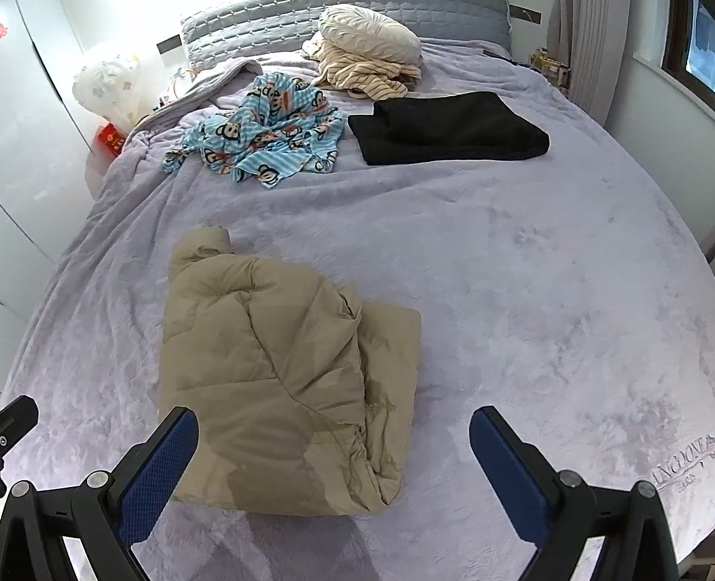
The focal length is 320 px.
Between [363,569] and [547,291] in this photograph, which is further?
[547,291]

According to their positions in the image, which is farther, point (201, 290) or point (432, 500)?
point (201, 290)

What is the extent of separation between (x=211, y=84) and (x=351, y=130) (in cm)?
70.3

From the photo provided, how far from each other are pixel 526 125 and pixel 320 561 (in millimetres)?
935

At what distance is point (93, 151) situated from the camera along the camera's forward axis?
1.504 meters

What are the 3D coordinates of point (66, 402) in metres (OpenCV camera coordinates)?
(-0.534, 0.193, 0.394)

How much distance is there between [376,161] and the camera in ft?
2.180

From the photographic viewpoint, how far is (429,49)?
108.6 cm

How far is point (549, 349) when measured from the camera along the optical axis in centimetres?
40.4

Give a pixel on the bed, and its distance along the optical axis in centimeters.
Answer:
(551, 296), 45.2 centimeters

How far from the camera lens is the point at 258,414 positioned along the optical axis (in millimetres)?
288

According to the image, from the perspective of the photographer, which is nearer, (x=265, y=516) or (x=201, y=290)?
(x=265, y=516)

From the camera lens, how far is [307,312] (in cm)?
33.8

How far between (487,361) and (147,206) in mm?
789

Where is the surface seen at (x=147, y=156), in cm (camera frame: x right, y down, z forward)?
(-67.8, -46.4, 85.1)

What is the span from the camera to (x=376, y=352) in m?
0.346

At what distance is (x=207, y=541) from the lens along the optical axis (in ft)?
0.879

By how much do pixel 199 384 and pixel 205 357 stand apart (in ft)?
0.100
